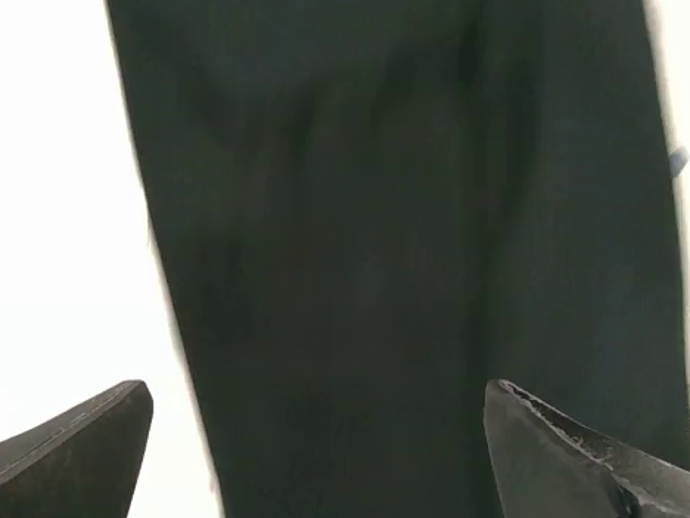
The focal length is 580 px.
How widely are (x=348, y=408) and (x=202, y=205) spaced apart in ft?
0.371

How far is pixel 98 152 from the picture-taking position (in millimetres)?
250

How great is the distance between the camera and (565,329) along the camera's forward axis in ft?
0.930

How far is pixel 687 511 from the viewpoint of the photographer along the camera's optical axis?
0.219 ft

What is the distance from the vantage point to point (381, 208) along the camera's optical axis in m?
0.268

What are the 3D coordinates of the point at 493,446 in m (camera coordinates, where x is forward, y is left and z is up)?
(0.138, -0.036, -0.046)

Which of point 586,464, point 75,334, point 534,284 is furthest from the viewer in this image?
point 534,284

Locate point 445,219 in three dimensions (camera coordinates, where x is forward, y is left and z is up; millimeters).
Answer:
(273, -48, 18)

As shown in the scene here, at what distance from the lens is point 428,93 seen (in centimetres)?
27.0

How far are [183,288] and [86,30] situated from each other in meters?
0.117

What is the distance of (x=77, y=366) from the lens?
246mm

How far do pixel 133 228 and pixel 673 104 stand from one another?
0.906ft

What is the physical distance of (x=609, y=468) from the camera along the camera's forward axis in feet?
0.281

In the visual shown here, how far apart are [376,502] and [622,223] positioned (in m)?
0.185

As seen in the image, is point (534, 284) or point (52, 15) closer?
point (52, 15)

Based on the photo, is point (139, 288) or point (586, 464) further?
point (139, 288)

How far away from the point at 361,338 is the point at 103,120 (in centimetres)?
14.8

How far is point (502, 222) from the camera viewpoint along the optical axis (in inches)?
10.95

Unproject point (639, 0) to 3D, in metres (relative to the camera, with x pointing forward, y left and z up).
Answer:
(0.295, -0.148, 0.130)

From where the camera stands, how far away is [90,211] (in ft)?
0.816

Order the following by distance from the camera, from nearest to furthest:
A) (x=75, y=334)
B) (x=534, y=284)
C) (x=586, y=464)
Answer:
(x=586, y=464), (x=75, y=334), (x=534, y=284)

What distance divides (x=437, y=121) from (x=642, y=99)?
4.38 inches

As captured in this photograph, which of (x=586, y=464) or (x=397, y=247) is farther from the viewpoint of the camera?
(x=397, y=247)
